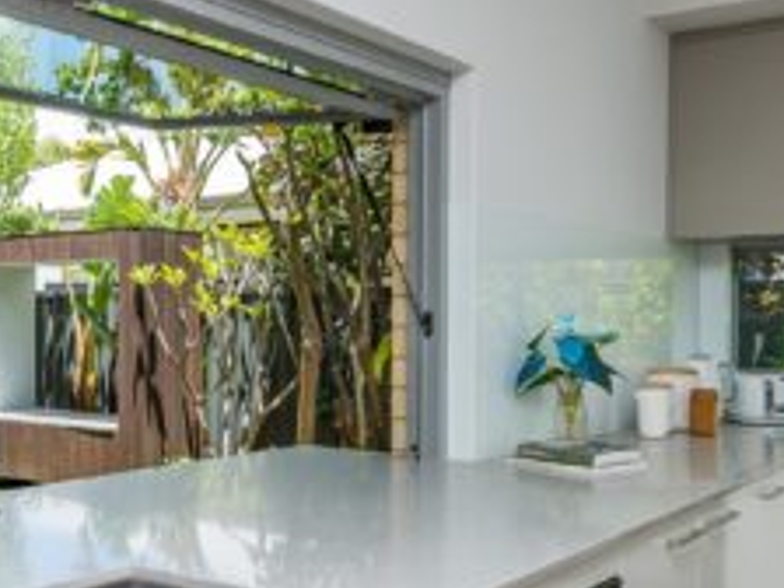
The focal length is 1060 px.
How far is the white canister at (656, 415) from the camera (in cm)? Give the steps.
Edges: (656, 384), (656, 440)
True size ≈ 17.5 cm
Apparent size = 440 − 384 = 56 px
Depth = focal length × true size ÷ apparent size = 1060 × 17.5 ÷ 56 = 331.2 cm
